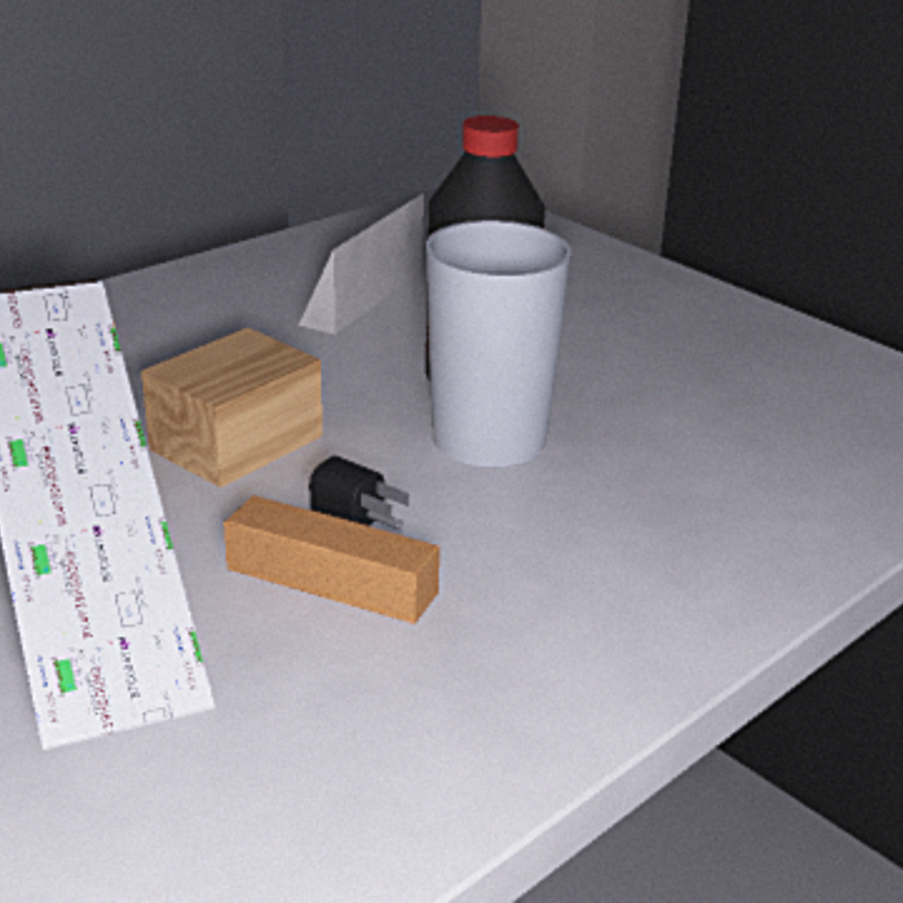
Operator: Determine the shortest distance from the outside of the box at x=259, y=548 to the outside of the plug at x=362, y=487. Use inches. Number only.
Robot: 0.9
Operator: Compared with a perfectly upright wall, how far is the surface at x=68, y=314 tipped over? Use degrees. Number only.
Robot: 63
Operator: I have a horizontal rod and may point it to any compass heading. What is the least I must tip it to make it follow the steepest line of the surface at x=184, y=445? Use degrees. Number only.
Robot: 90
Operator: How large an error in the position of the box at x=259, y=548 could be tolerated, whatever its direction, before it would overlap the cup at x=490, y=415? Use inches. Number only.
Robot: 4.3
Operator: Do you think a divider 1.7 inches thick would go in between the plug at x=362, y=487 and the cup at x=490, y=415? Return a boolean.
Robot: true
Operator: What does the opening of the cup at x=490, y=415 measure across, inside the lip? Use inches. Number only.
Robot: 2.7
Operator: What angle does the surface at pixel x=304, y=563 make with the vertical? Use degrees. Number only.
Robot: 0
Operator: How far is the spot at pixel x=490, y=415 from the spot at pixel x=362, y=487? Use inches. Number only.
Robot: 3.4
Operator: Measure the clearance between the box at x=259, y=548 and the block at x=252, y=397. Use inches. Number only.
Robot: 2.1
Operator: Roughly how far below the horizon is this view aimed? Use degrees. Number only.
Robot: 31
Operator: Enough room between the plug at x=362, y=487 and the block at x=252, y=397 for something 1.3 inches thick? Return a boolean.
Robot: true
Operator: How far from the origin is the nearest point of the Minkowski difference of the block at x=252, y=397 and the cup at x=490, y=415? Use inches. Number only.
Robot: 2.2
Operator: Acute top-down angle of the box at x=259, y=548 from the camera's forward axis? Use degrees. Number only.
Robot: 67
